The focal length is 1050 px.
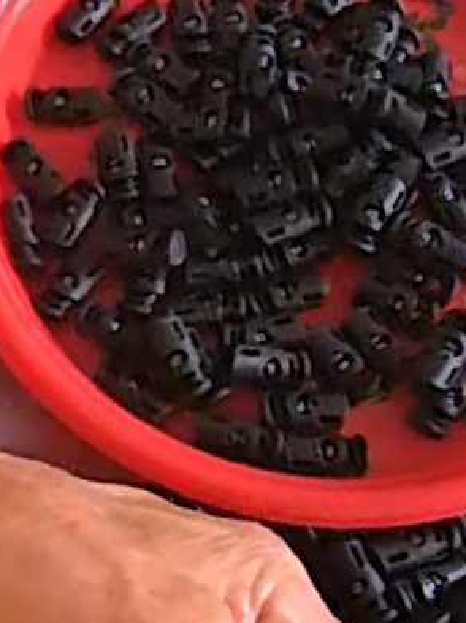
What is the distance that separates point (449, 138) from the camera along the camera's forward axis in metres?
0.36

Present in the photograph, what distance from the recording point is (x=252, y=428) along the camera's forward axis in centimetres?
33.5

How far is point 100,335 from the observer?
343 millimetres

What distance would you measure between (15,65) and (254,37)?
8.7 centimetres

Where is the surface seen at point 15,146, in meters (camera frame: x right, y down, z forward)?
(-0.076, -0.057, 0.365)

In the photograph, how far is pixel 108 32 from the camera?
15.21 inches

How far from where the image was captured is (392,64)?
38.0 cm

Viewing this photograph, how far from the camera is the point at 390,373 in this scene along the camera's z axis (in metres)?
0.34

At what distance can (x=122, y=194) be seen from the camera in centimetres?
35.9

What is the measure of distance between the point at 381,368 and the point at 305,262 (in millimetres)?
43

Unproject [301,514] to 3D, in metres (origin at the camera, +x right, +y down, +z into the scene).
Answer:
(0.020, 0.060, 0.307)

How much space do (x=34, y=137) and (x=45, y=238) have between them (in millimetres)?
45

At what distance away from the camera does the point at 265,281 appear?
1.150 ft

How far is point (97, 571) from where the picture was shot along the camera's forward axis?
0.579 ft

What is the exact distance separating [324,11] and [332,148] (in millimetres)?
69

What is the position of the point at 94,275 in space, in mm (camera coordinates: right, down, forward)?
(-46, -12, 347)
